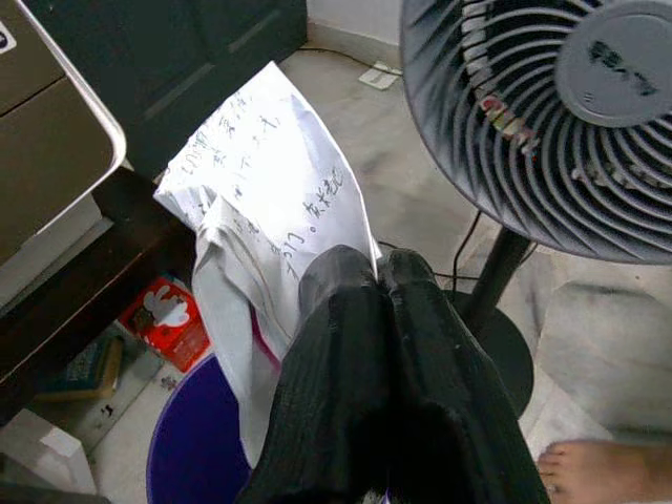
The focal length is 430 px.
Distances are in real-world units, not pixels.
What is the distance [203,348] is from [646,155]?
0.807 m

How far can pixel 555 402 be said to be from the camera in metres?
0.789

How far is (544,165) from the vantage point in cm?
26.9

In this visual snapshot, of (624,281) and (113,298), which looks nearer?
(113,298)

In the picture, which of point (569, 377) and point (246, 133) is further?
point (569, 377)

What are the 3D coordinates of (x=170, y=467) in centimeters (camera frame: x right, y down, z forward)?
(-19.2, 25.7, 50.1)

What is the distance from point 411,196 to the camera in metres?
1.049

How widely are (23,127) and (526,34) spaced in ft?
1.195

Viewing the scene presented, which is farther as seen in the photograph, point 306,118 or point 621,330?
point 621,330

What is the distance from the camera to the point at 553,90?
0.793 feet

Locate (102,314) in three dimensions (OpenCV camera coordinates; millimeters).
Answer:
(-260, 73, 478)

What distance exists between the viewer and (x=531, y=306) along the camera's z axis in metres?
0.889

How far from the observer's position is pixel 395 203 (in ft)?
3.412

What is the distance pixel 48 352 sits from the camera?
1.435 feet

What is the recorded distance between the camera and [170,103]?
1.051 metres

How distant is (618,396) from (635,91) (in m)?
0.778

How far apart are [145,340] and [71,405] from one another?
20.9cm

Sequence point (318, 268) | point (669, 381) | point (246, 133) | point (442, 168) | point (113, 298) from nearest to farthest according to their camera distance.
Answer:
point (318, 268)
point (246, 133)
point (442, 168)
point (113, 298)
point (669, 381)

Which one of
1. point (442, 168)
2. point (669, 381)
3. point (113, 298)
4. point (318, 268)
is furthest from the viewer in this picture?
point (669, 381)

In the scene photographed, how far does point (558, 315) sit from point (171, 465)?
0.764m

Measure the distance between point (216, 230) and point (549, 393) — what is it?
0.863m

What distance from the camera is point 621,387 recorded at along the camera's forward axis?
0.801 metres

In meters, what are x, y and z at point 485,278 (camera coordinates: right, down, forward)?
(0.208, 0.040, 0.582)
